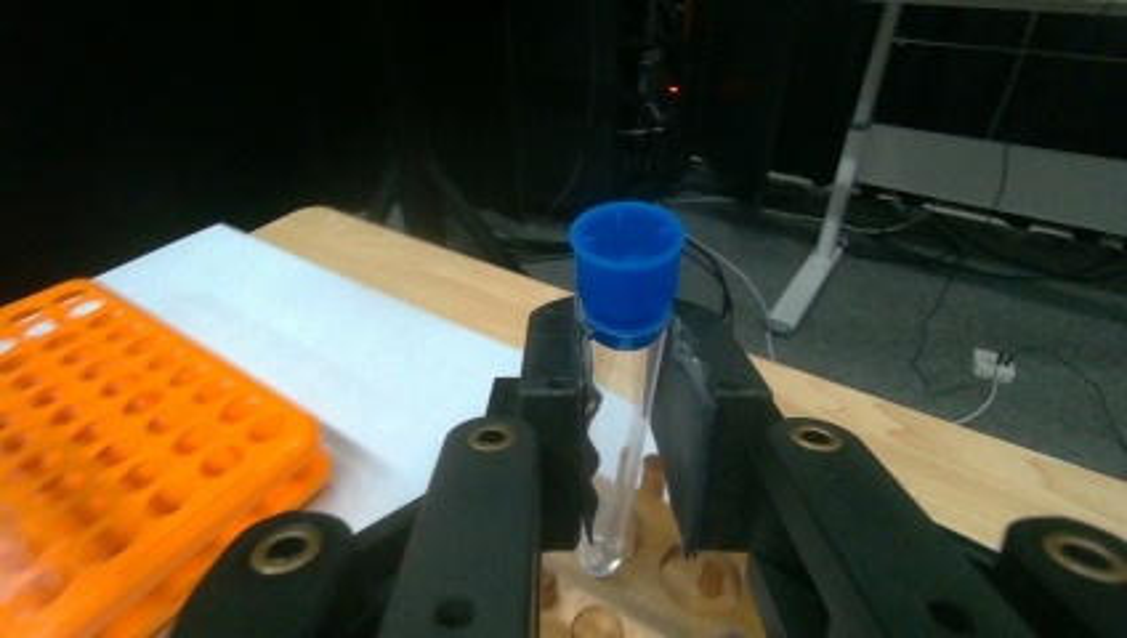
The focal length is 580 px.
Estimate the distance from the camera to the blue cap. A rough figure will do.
3 inches

